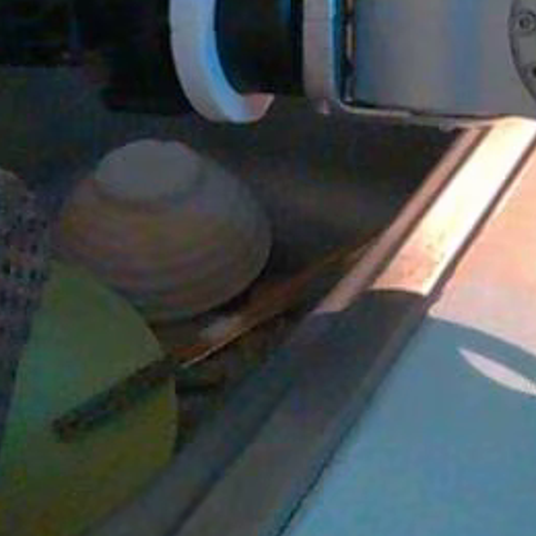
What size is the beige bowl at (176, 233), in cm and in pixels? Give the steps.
Real span: about 13.5 cm
Endpoints: (89, 169), (248, 287)
Apparent span = sqrt((248 - 89)^2 + (287 - 169)^2) = 198 px
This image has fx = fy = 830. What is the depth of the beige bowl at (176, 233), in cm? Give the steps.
Distance from the camera = focal length * real span / apparent span = 830 * 13.5 / 198 = 56.6 cm
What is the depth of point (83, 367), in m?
0.454
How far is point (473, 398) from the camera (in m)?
0.231
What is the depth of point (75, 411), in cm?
42.6
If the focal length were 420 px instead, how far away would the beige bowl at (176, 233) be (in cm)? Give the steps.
Distance from the camera = focal length * real span / apparent span = 420 * 13.5 / 198 = 28.6 cm
